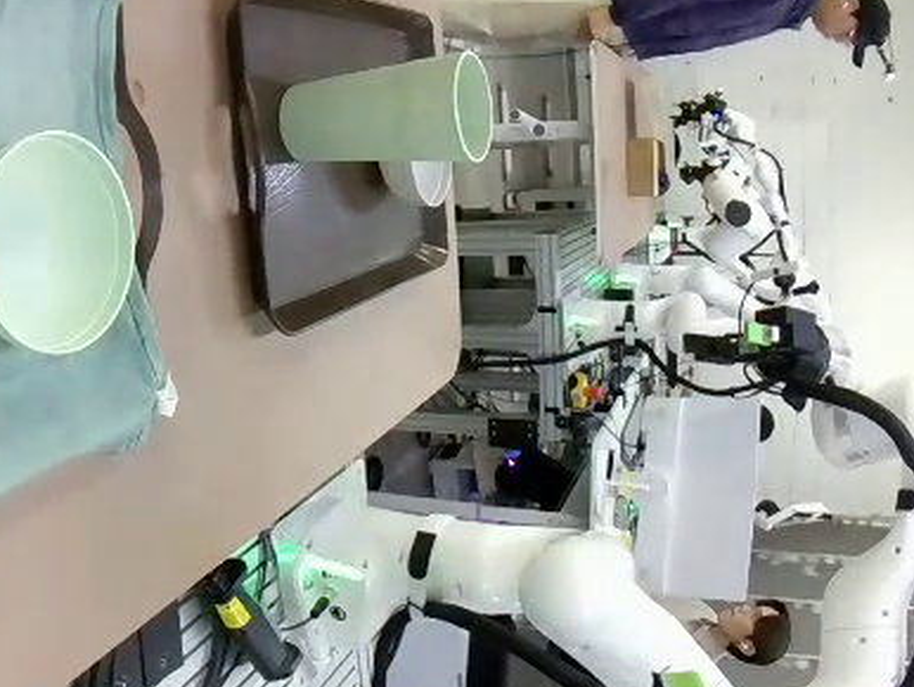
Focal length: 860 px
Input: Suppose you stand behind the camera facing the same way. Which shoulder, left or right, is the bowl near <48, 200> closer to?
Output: left
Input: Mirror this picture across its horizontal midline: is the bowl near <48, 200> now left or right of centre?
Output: left
